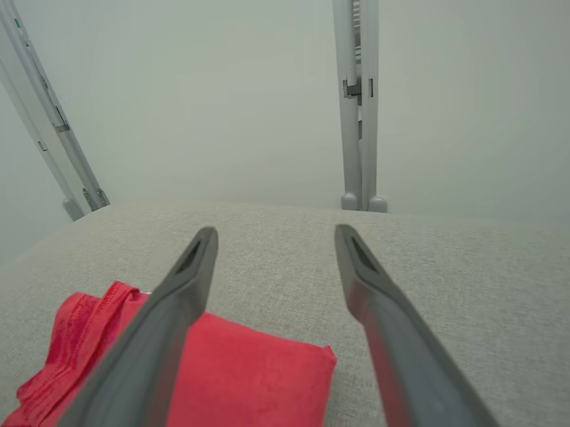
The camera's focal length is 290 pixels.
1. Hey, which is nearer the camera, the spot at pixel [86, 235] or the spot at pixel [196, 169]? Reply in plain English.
Of the spot at pixel [86, 235] and the spot at pixel [196, 169], the lower depth value goes to the spot at pixel [86, 235].
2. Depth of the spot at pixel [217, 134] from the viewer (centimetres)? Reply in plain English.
The camera sees the spot at pixel [217, 134] at a depth of 81.5 centimeters.
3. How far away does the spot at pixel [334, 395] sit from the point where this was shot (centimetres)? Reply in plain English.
The camera sees the spot at pixel [334, 395] at a depth of 20.8 centimeters.
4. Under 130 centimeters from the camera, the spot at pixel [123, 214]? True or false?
true
